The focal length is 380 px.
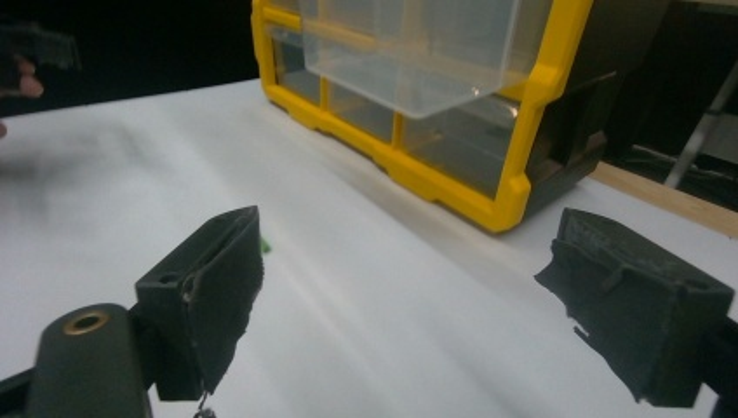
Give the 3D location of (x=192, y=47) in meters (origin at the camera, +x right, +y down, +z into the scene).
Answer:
(-0.347, -0.317, 0.743)

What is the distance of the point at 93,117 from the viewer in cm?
47.3

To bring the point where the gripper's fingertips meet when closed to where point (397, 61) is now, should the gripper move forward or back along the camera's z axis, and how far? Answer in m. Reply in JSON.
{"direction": "forward", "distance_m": 0.074}

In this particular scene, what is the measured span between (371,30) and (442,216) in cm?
17.4

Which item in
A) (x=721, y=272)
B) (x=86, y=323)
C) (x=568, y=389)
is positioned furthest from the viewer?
(x=721, y=272)

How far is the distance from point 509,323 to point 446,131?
15.7 centimetres

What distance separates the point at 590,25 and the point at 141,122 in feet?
1.55

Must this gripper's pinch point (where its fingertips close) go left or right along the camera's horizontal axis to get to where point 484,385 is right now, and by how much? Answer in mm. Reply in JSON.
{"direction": "right", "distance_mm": 53}

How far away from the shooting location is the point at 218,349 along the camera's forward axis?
0.07 meters

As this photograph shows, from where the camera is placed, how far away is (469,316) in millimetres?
236

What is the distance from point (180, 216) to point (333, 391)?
201 mm

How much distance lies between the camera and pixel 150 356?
6.6 centimetres

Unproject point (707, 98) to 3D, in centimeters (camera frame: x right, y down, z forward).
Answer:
(113.7, -36.8, 126.0)

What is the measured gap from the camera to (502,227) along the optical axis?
28.4cm

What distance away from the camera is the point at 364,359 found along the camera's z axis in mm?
210

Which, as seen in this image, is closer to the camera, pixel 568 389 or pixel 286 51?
pixel 568 389

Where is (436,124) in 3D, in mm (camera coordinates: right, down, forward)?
(57, -70, 317)

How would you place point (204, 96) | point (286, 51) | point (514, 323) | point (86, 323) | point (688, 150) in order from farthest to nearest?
point (688, 150)
point (204, 96)
point (286, 51)
point (514, 323)
point (86, 323)

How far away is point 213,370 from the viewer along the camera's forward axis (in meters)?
0.07

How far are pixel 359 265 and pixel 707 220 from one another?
0.34 meters

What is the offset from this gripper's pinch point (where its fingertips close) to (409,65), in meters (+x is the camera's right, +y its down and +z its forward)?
(0.011, -0.075, 0.070)

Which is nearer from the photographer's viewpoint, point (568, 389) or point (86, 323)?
point (86, 323)

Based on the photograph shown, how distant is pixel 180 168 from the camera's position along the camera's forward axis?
376 millimetres

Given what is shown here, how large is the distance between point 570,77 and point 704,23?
56.44 inches

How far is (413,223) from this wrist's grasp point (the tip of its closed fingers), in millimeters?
202

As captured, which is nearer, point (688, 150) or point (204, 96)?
point (204, 96)

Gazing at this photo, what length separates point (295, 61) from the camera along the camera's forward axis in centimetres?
45.9
